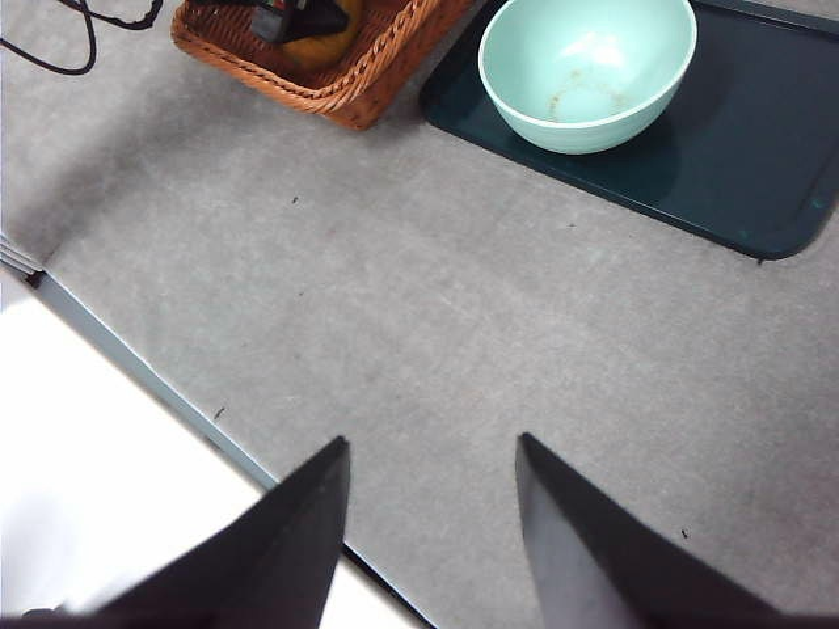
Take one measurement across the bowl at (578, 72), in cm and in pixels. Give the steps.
True size ~ 10.9 cm
Opposite edges: (480, 77), (682, 77)
Size in the image = 682 - 480 = 202 px
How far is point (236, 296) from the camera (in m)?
0.408
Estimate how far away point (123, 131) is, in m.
0.508
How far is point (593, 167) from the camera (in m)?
0.370
